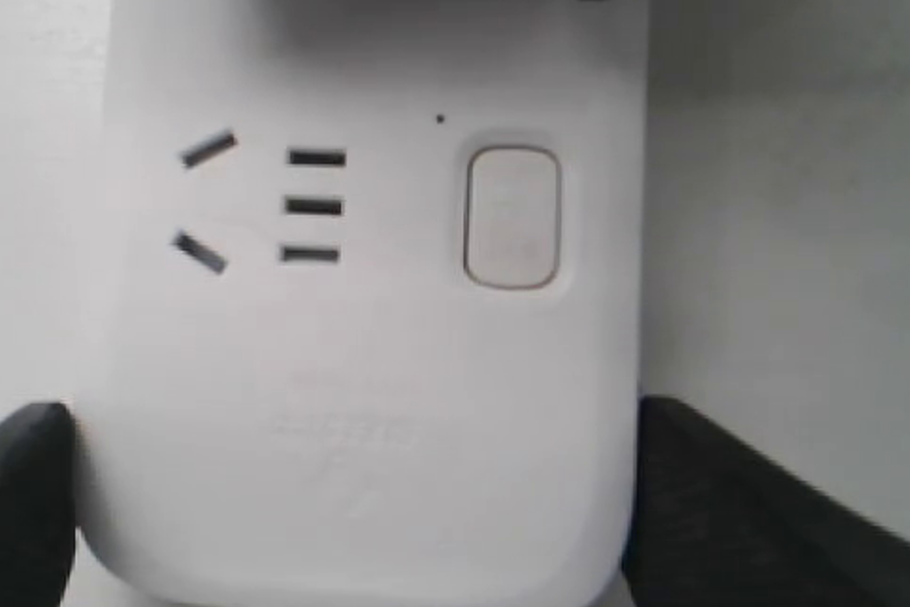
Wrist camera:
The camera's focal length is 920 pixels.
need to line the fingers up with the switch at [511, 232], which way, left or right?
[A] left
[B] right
B
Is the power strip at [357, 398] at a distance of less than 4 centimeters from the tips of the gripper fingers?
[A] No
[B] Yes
B
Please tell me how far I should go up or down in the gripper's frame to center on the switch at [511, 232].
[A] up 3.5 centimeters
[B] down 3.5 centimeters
A
